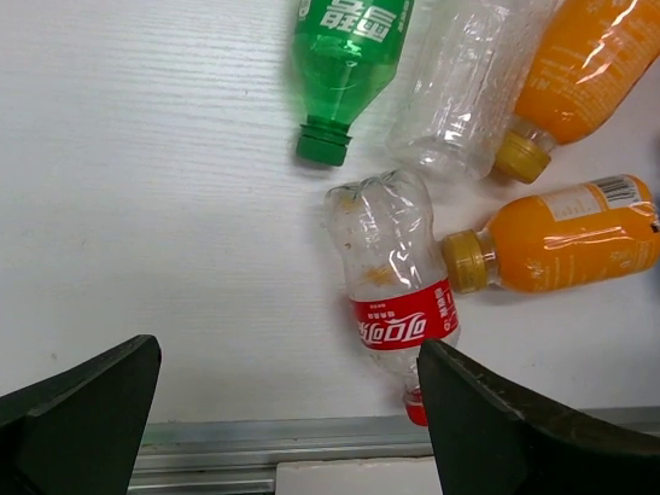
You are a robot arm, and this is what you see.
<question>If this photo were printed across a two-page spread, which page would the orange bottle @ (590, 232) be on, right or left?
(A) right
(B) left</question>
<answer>A</answer>
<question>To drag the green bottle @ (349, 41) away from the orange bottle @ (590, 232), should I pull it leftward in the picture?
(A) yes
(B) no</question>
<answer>A</answer>
